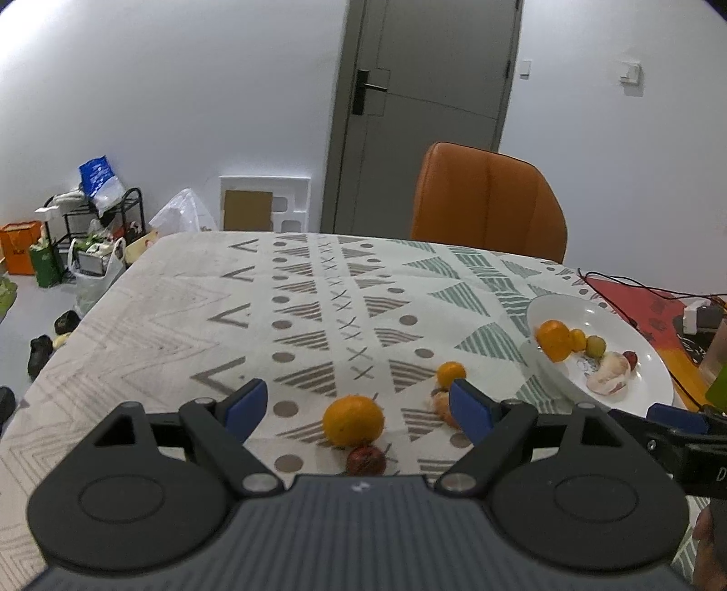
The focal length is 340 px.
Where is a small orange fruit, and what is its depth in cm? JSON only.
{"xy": [354, 419], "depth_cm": 19.8}
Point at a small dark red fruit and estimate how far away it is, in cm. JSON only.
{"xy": [367, 460], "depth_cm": 18.9}
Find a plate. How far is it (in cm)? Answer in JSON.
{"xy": [617, 337], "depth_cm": 33.4}
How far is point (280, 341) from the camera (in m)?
0.28
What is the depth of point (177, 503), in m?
0.05
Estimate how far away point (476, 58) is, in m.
1.29
